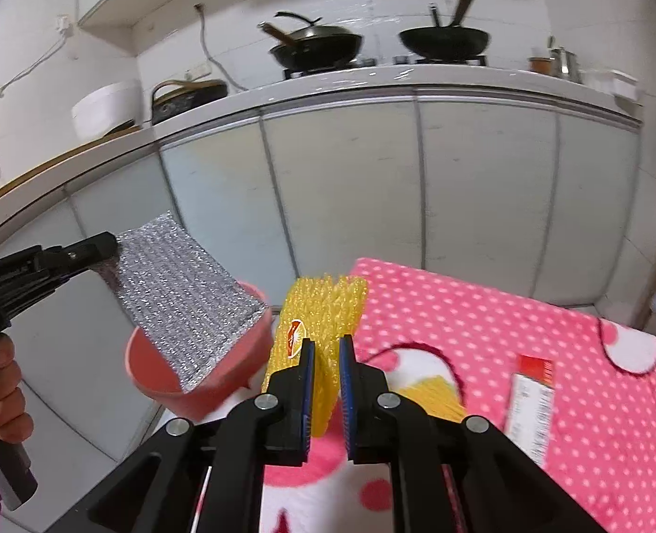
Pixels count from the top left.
Q: Checking: how far is the point at 258,32 from my camera right now (cm)?
A: 95.8 centimeters.
Q: From where the camera is, is the point at 358,143 the more distant one compared to the point at 512,311?
A: Yes.
Q: What's the camera's distance to the point at 194,338 (cm)?
A: 18.0 centimeters.
